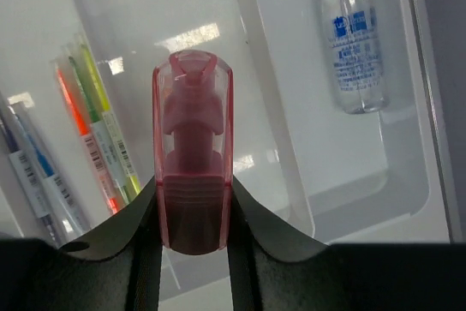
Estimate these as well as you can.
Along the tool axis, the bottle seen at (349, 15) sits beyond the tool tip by 5 in.
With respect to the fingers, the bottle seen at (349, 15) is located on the right.
